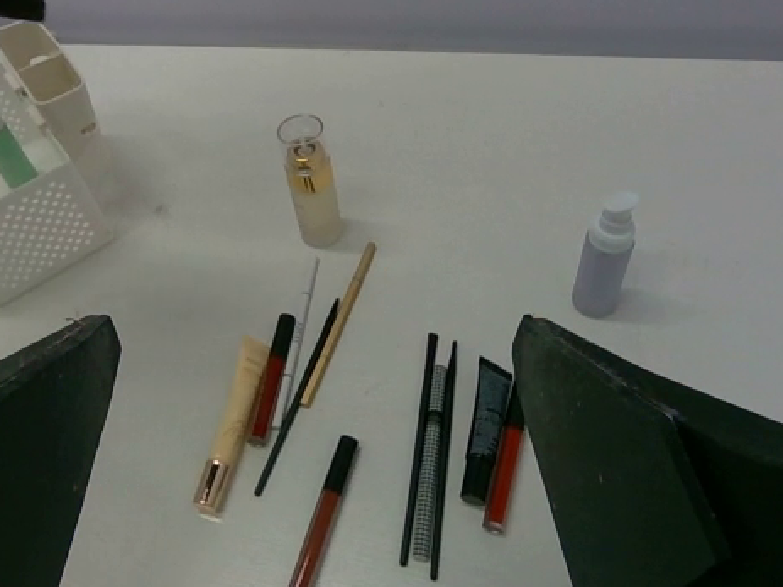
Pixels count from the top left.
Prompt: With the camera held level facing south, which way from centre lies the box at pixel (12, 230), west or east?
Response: east

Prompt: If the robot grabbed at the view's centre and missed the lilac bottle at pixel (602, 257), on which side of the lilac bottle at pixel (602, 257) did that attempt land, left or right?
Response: left

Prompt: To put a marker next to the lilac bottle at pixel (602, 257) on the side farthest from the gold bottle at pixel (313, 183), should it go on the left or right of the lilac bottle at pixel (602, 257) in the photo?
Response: right

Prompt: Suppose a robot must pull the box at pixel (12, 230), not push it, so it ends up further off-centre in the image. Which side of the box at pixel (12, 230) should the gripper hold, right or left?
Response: left

